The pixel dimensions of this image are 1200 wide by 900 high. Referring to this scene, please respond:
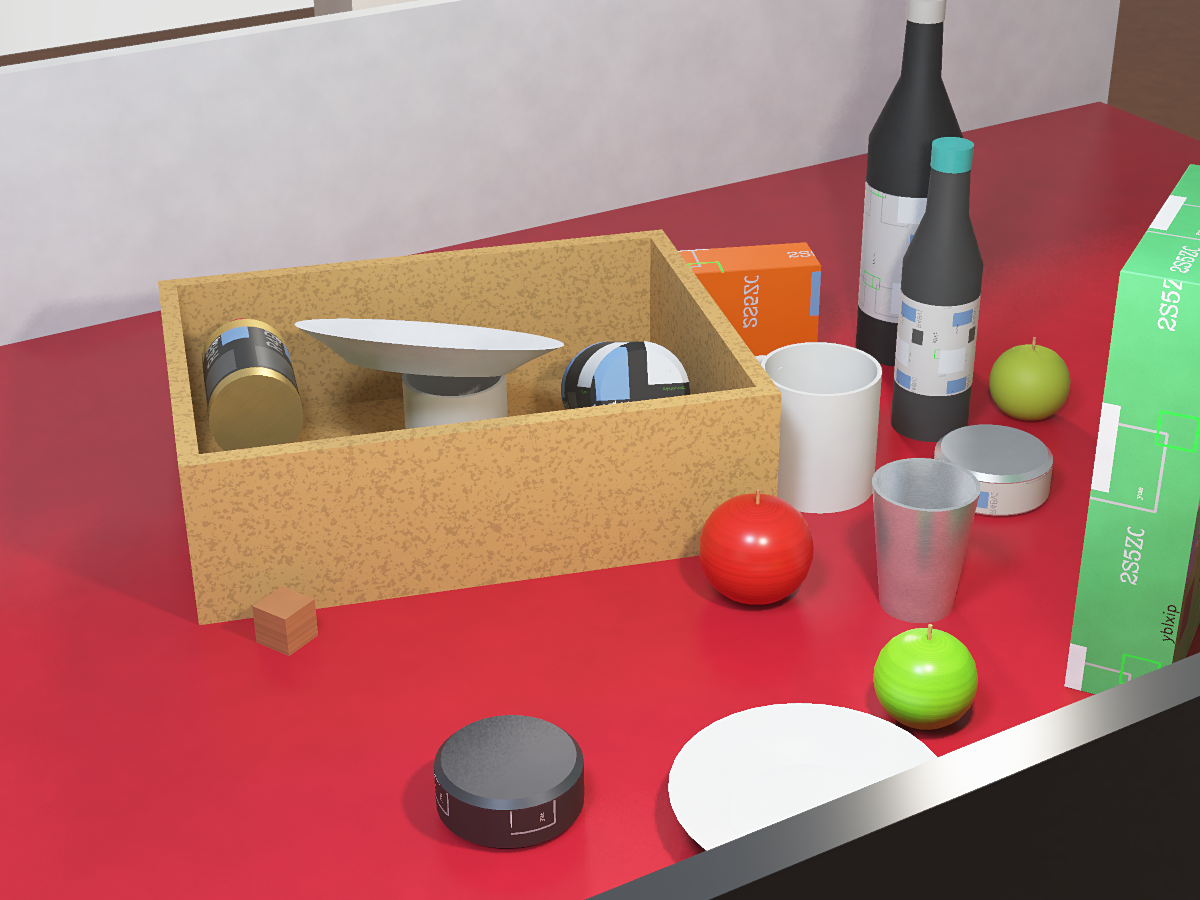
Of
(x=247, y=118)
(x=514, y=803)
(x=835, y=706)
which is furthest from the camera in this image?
(x=247, y=118)

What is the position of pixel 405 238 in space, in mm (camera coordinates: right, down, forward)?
(-183, -199, 1795)

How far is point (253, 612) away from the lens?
1231mm

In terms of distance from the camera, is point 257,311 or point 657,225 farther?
point 657,225

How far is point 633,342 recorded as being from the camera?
137.5 centimetres

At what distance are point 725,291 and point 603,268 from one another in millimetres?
104

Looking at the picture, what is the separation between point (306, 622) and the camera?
1.235 meters

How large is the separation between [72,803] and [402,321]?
0.481 m

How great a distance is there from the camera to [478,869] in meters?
1.049

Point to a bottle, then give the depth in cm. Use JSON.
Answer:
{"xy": [939, 304], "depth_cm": 141.8}

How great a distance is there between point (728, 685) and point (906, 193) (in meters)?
0.502

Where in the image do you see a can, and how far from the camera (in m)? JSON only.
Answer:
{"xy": [1001, 467], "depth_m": 1.367}

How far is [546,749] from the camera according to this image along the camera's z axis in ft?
3.560

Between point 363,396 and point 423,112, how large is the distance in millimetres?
345

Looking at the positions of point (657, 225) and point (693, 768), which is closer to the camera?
point (693, 768)

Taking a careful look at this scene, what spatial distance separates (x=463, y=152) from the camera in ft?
5.866

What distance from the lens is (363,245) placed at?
1.776 m

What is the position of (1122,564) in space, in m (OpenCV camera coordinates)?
(0.311, 0.068, 1.136)

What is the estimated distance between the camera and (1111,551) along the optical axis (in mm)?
1136
